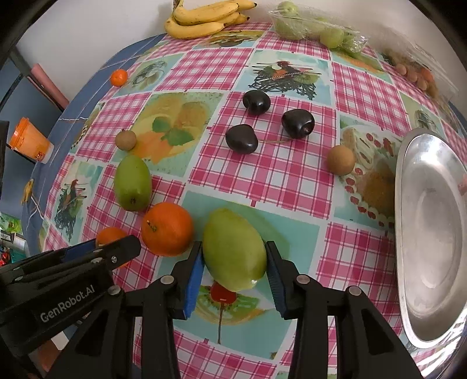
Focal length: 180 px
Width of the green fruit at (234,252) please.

3.6 centimetres

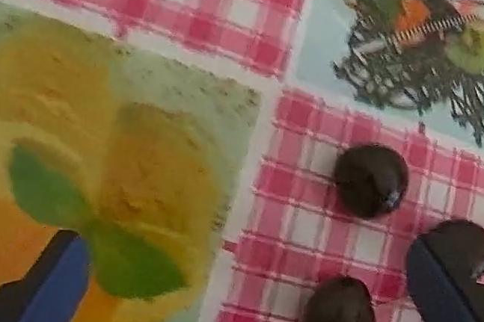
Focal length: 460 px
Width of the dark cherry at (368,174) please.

2.5 centimetres

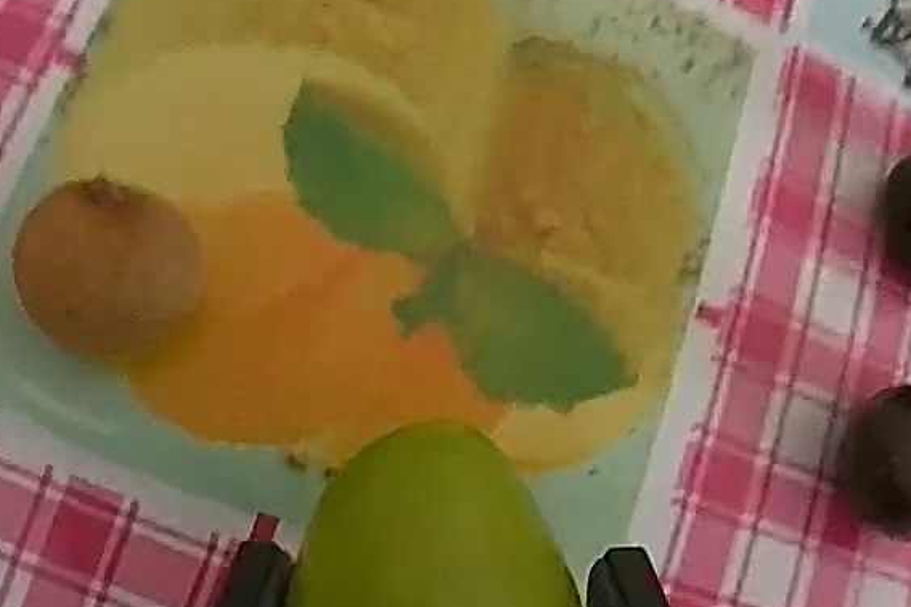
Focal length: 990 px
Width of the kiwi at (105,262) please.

2.6 centimetres

